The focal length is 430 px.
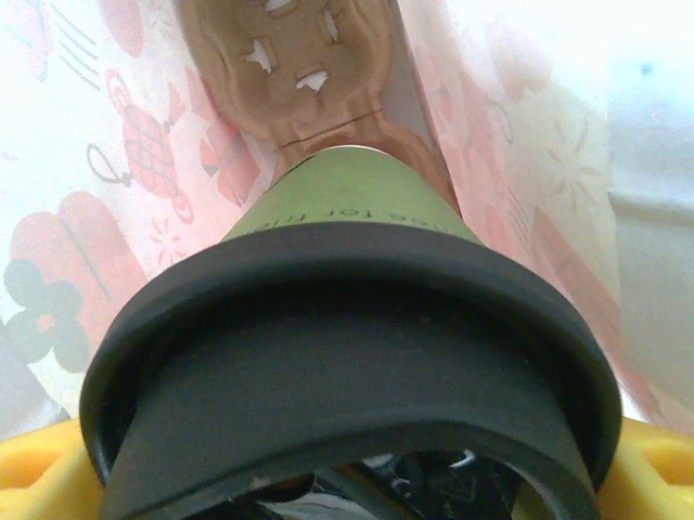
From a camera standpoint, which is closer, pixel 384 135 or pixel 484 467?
pixel 484 467

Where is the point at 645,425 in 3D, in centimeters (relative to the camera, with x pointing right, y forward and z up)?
(5.2, 7.4, -2.8)

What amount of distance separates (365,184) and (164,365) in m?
0.054

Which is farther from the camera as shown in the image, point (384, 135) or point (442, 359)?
point (384, 135)

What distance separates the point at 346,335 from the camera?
0.054 m

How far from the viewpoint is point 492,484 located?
0.063m

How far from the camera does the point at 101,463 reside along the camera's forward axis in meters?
0.066

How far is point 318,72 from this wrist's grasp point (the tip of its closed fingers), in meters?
0.219

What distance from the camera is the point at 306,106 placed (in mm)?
250

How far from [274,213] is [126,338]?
0.035 meters

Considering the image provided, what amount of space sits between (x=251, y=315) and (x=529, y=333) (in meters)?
0.040

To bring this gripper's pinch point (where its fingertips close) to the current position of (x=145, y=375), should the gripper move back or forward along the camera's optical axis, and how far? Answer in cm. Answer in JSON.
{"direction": "back", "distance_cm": 2.8}

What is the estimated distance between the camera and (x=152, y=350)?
0.063 m

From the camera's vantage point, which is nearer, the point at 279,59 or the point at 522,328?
the point at 522,328

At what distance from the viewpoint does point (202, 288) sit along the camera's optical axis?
2.16 inches

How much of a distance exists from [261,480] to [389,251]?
3.0 cm

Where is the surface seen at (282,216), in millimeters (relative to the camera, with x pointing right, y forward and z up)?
(-12, 77, 9)

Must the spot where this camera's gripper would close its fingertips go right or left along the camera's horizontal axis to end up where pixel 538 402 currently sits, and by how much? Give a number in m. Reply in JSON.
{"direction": "right", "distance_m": 0.026}

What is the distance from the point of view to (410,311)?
0.058 m

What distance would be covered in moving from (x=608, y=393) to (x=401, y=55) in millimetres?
218

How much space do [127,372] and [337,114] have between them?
0.684 feet

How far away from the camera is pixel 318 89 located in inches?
9.90

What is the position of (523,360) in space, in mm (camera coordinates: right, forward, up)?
(26, 62, -14)

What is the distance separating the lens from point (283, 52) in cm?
25.1

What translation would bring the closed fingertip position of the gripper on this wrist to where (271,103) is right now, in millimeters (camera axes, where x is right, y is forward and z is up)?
(-45, 159, 131)
